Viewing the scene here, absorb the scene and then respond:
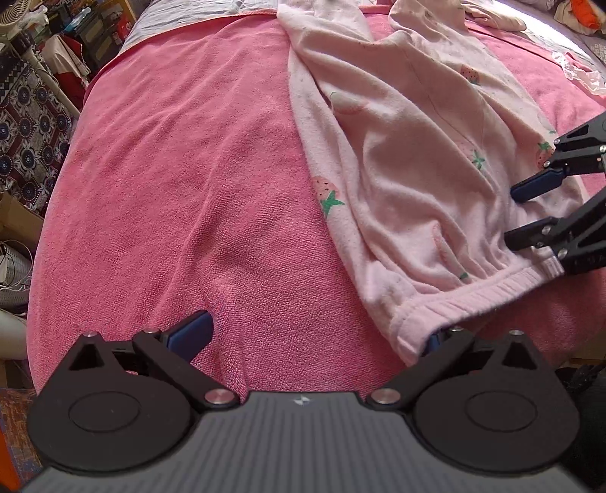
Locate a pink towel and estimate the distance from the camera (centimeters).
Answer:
(170, 170), 19.6 centimeters

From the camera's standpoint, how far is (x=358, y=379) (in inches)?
5.57

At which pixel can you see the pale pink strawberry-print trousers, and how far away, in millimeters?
(397, 151), 172 millimeters

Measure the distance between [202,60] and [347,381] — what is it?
0.335 m

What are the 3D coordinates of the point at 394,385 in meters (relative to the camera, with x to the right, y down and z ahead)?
(0.023, 0.035, 0.063)

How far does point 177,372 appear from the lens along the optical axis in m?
0.067

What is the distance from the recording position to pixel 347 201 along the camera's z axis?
163 millimetres

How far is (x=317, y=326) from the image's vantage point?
15.1 cm

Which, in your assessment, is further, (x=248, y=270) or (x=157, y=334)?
(x=248, y=270)

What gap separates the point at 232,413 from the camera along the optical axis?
0.173 feet

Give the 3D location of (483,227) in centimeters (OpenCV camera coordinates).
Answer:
(11.7, -1.3, 15.8)

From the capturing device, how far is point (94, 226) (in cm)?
17.7

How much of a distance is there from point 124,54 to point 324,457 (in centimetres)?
49.3

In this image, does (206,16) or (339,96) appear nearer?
(339,96)

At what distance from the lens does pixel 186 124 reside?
0.216 m

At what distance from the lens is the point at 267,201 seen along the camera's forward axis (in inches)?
7.22

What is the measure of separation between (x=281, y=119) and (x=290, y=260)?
0.121 metres

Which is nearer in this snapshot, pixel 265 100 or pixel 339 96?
pixel 339 96

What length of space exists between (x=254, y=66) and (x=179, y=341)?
0.263m
